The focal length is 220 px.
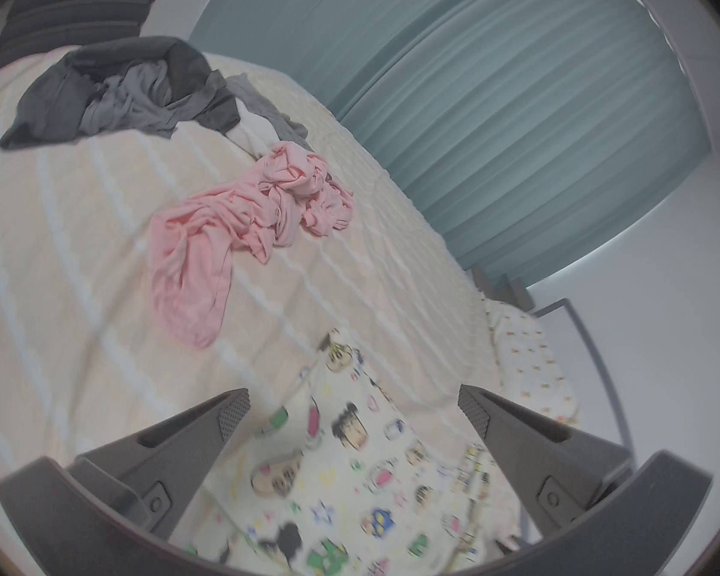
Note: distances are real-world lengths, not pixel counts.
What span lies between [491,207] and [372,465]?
1.415 meters

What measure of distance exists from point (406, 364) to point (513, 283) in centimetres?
143.3

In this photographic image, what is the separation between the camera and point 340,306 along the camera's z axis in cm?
33.8

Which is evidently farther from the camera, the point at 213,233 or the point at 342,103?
the point at 342,103

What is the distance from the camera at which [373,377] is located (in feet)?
0.988

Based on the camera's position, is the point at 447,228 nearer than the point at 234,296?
No

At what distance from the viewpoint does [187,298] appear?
0.177m

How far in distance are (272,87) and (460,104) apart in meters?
0.948

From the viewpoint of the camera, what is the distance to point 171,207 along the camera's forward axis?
20.5 centimetres

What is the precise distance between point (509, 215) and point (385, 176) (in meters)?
0.839

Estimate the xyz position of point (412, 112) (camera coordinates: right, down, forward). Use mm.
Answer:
(296, -961, 1006)

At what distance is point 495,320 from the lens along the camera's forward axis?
39.18 inches

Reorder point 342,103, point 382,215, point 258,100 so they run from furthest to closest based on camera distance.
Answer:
point 342,103
point 382,215
point 258,100

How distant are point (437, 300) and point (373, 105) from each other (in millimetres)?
1140

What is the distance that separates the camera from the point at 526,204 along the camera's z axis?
1.106 m

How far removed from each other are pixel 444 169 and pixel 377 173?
540 mm

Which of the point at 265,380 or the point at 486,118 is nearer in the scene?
the point at 265,380

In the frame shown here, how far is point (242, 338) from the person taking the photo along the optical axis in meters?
0.209

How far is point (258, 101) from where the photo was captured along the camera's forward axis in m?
0.313

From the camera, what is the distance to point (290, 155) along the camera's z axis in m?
0.265

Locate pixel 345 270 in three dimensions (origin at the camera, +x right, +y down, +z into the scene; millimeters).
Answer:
(-25, -30, 391)

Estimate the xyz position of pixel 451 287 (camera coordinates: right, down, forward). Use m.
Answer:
(0.354, -0.001, 0.826)

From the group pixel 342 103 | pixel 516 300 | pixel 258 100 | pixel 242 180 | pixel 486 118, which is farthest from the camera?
pixel 516 300
